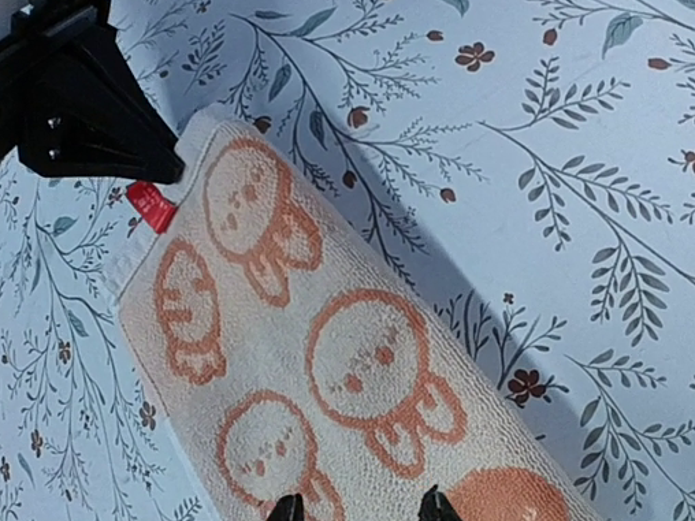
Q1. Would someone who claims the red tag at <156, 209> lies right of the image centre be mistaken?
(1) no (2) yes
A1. (2)

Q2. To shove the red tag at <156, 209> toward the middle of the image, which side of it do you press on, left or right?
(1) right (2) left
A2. (2)

